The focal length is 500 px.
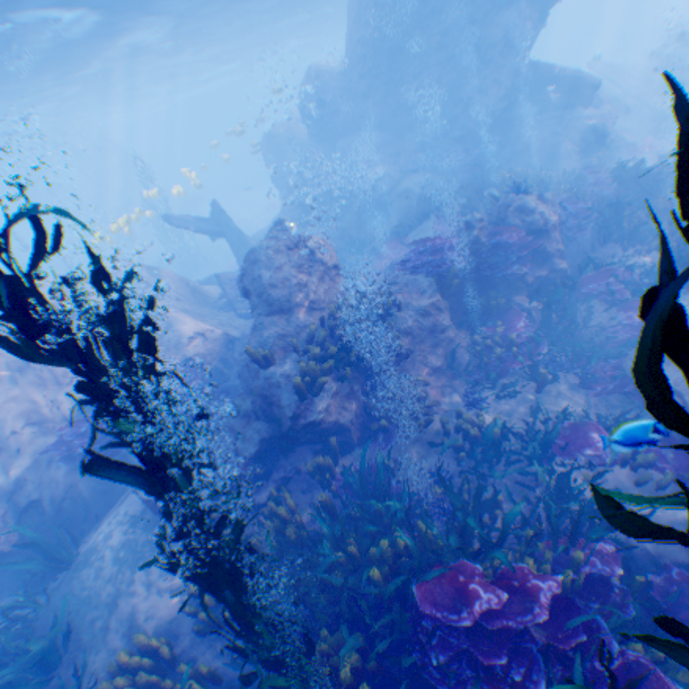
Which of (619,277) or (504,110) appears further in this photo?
(504,110)

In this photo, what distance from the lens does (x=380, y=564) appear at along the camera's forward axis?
6857 millimetres

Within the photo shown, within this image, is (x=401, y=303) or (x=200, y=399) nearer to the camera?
(x=401, y=303)

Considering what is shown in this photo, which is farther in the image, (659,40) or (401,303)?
(659,40)

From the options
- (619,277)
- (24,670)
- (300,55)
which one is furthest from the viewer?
(300,55)

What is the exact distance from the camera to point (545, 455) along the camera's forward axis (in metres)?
8.64

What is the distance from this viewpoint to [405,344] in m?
10.1

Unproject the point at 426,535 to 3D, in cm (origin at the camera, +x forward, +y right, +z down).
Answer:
(707, 117, 271)

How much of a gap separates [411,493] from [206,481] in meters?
5.06

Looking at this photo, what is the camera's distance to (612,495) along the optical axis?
2329mm

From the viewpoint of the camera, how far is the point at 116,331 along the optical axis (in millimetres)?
3467

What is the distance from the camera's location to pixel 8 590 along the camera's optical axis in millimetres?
11633

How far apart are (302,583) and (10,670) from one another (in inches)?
196

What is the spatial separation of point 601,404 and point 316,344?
5954mm

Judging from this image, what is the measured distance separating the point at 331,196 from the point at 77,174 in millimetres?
33446

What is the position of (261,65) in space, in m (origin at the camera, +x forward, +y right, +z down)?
(57.99, -9.38, -32.06)

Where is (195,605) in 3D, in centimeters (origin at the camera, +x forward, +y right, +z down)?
(812, -234, 414)

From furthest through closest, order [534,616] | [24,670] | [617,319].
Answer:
1. [617,319]
2. [24,670]
3. [534,616]

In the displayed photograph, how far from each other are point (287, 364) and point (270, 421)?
109cm

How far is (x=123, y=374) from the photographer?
3676mm

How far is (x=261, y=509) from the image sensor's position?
28.2 ft

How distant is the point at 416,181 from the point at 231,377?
11769mm

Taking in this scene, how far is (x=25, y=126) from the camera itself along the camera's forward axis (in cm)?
4336
